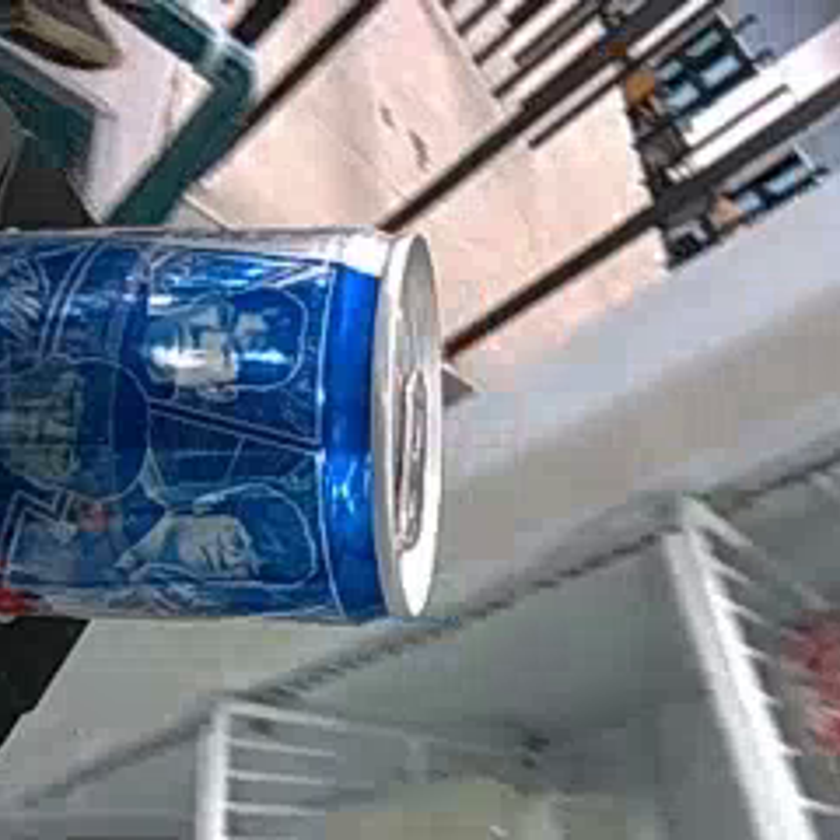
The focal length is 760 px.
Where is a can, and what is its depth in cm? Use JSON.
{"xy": [110, 421], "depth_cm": 9.7}
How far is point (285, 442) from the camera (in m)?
0.095
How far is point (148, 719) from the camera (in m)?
0.458
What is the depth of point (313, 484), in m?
0.096
